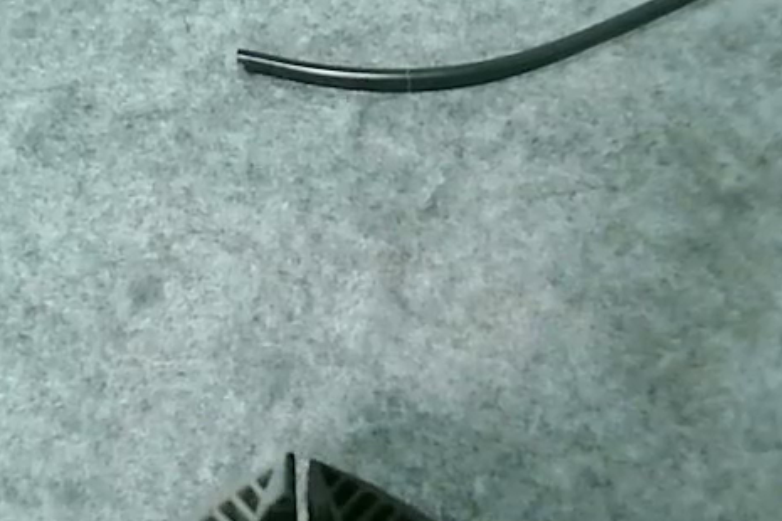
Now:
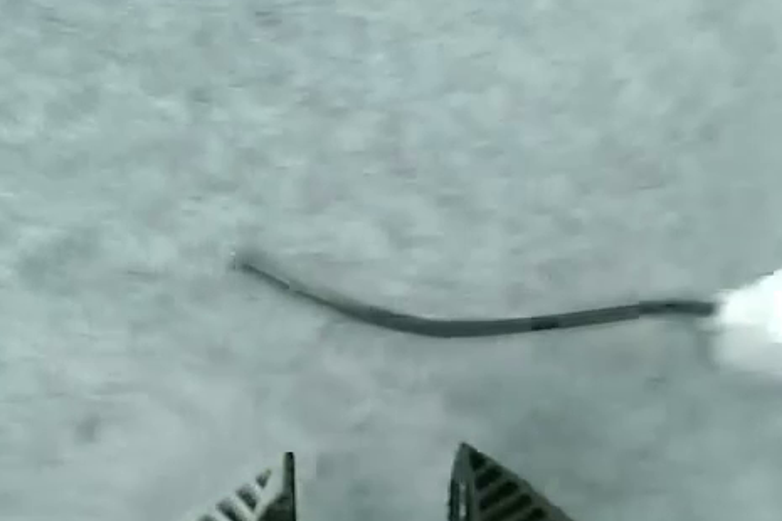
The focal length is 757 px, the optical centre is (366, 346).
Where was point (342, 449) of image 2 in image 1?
[420, 241]
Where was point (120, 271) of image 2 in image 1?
[125, 118]
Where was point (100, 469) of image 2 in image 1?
[170, 331]
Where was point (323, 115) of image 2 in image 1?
out of view
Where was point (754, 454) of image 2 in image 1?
out of view
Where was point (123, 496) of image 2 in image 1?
[202, 352]
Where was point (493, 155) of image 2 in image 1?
out of view
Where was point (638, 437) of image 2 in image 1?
[774, 128]
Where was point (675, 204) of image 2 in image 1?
out of view
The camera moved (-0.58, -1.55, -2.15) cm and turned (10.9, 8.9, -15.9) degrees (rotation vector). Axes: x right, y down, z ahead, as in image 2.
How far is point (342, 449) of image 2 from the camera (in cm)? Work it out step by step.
In image 1: (420, 241)
Lens distortion: small
Without the rotation = (420, 241) rotated by (-10.9, -8.9, 15.9) degrees = (310, 387)
Parallax in y = 387 - 449 = -62 px
Pixels from centre = 387 - 346 = 41 px
Depth = (focal length * move down - pixels from centre * move ahead) / parallax = (757 * (-1.55) - 41 * (-2.15)) / (-62) = (-1173.35 - (-88.15)) / (-62) = -1085.2 / (-62) = 17.5 cm
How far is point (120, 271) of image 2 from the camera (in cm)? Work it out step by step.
In image 1: (125, 118)
Lens distortion: small
Without the rotation = (125, 118) rotated by (-10.9, -8.9, 15.9) degrees = (59, 185)
Parallax in y = 185 - 271 = -86 px
Pixels from centre = 185 - 346 = -161 px
Depth = (focal length * move down - pixels from centre * move ahead) / parallax = (757 * (-1.55) - (-161) * (-2.15)) / (-86) = (-1173.35 - 346.15) / (-86) = -1519.5 / (-86) = 17.7 cm
